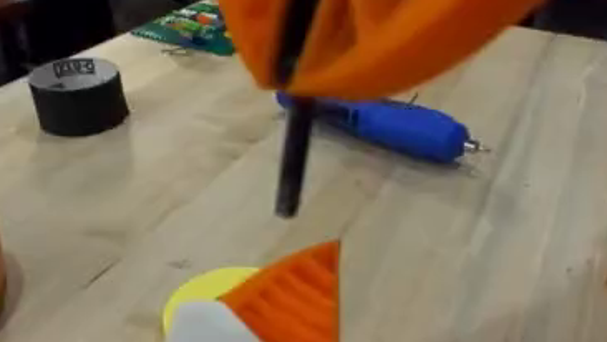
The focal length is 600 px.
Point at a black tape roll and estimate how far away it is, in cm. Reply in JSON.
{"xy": [78, 92], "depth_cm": 57.0}
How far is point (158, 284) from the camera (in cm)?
42.1
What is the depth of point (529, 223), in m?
0.497
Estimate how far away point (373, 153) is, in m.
0.584
